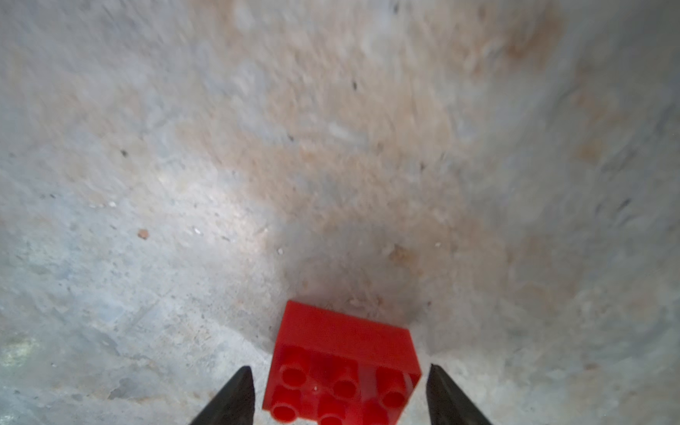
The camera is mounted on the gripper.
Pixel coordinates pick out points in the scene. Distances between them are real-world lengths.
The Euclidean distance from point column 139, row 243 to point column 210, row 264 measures 1.0 in.
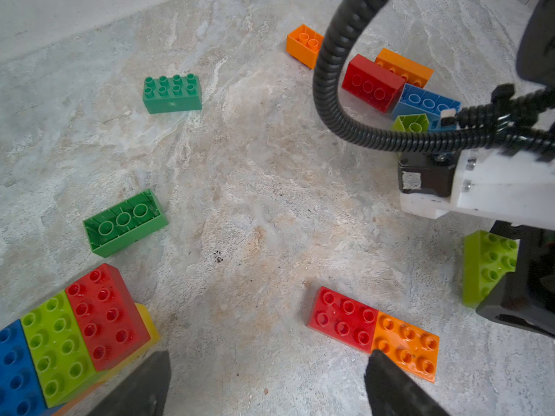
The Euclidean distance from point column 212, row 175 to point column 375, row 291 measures 7.5 in.
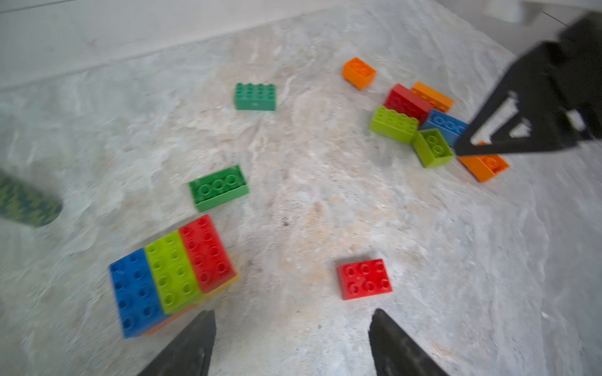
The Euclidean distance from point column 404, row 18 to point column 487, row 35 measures 6.9 in.
